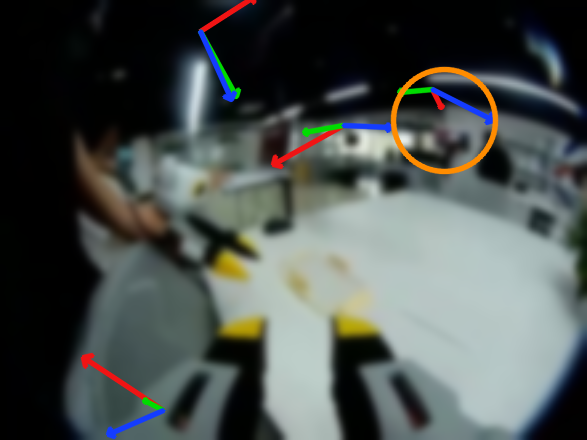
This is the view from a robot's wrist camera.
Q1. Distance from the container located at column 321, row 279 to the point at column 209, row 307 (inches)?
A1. 8.9

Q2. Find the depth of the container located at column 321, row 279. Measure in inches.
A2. 14.7

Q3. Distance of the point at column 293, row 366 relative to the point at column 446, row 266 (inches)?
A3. 15.8

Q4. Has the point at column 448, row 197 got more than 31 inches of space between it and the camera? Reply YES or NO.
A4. YES

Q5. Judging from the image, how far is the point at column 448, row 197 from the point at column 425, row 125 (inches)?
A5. 152.3

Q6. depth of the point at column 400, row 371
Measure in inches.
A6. 2.0

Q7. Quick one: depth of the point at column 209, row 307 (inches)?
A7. 12.5

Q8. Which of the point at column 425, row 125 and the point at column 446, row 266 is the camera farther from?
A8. point at column 425, row 125

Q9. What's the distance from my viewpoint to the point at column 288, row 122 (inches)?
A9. 27.8

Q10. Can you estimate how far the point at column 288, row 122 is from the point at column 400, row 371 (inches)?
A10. 32.0

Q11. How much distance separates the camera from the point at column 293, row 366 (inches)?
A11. 8.1

